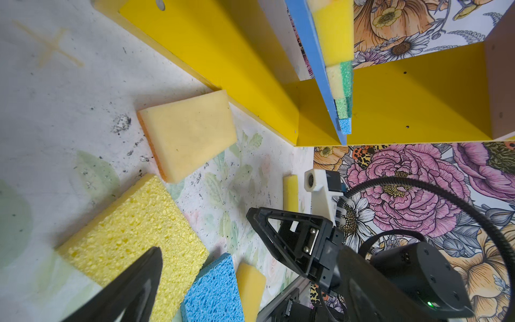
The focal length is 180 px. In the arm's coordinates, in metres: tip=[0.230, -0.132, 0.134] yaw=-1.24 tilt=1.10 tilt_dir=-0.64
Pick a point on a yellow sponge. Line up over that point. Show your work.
Yellow sponge: pixel (143, 222)
Going straight down, the gripper lands at: (136, 224)
Offset right in the image ≈ 0.006 m
Offset up in the image ≈ 0.001 m
Image right, in the arm's axes = (cos(yaw), sin(yaw)) = (cos(-1.24), sin(-1.24)) = (0.325, -0.946)
Image up, in the arm's axes = (-sin(yaw), cos(yaw)) = (0.946, 0.325)
Move = offset right * image right + offset up * image up = 0.006 * (0.325, -0.946) + 0.001 * (0.946, 0.325) = (0.003, -0.005) m
New position = tip + move = (0.230, -0.132) + (0.003, -0.005) = (0.233, -0.137) m
Distance to move = sqrt(0.003^2 + (-0.005)^2) = 0.006 m
Lined up to begin with (within 0.02 m)? 0.006 < 0.02, so yes
